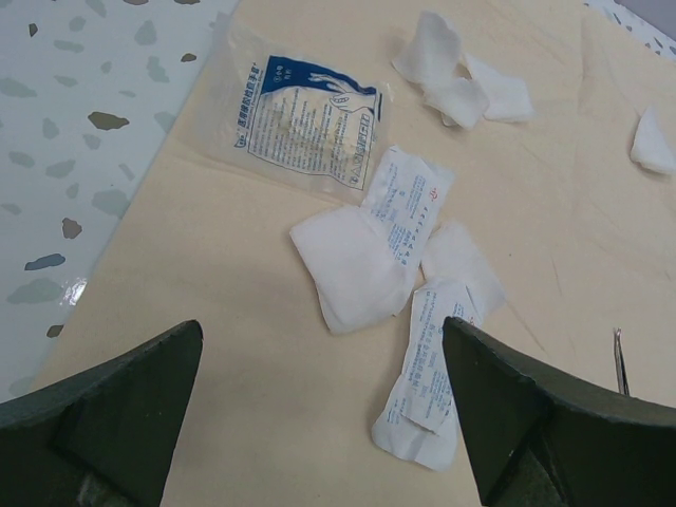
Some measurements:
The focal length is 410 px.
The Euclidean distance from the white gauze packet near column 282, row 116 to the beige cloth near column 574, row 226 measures 25.2 cm.
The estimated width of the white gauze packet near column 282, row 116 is 12.2 cm.
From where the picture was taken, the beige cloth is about 33.9 cm away.
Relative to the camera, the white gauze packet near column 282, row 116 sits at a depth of 25.7 cm.
